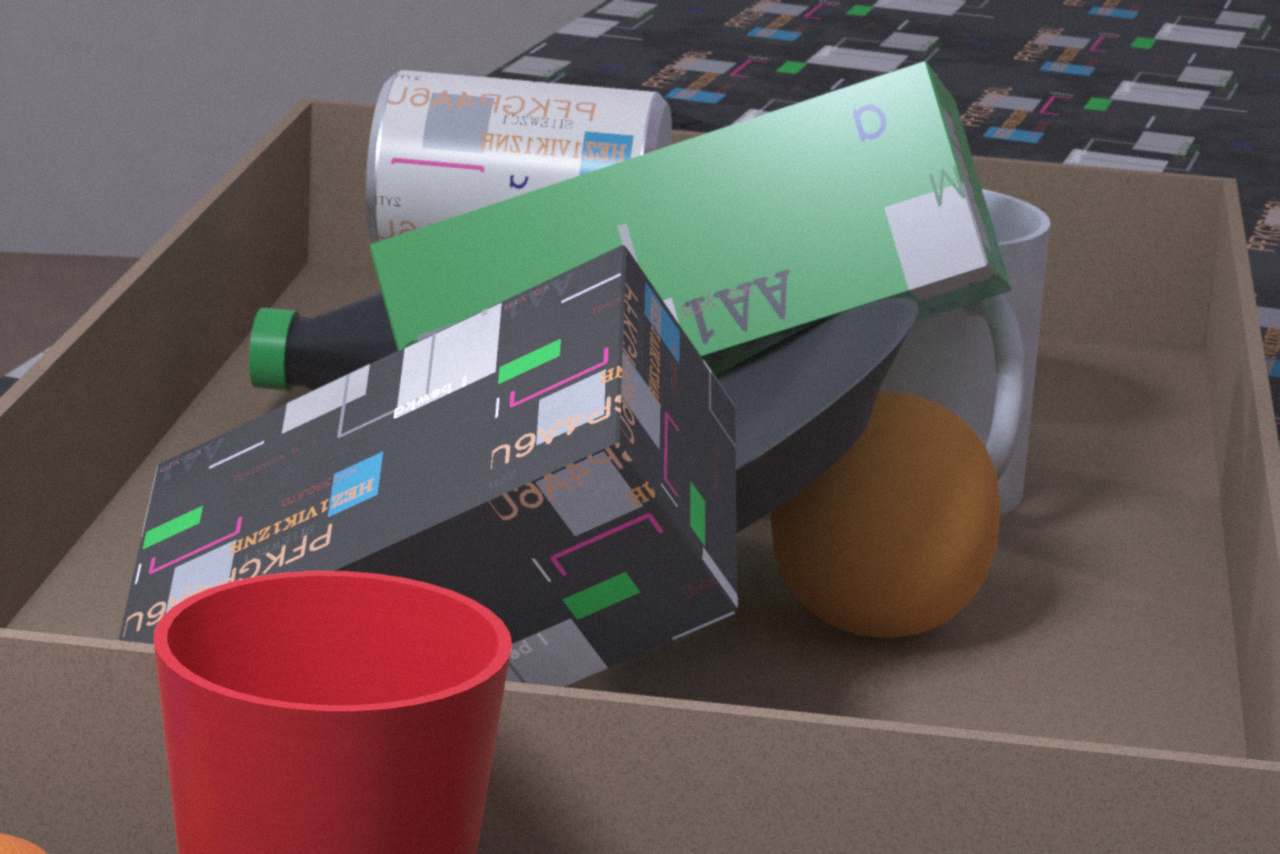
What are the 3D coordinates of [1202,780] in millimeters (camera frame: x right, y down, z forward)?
(141, 88, 822)

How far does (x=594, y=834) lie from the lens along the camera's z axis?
2.783 ft

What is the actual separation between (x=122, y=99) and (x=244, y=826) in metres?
2.820

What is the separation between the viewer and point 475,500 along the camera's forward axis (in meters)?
0.854

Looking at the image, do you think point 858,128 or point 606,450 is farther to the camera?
point 858,128

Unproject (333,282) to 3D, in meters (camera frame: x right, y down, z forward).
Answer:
(-0.132, -0.062, 1.413)

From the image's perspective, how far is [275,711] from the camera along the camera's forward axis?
73.3cm

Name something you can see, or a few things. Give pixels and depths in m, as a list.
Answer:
- box (738, 224): 1.078 m

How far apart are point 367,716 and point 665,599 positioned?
15.2cm

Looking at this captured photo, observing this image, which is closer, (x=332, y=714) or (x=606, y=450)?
(x=332, y=714)

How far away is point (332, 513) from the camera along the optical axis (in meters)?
0.887

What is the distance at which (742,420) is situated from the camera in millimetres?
1075

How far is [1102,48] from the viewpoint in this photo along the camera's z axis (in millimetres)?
1967

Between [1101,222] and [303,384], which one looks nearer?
[303,384]

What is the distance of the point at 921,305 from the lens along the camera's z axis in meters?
1.104

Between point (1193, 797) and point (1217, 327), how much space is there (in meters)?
0.524

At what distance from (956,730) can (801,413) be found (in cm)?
24.2

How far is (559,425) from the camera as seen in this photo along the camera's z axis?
860 mm
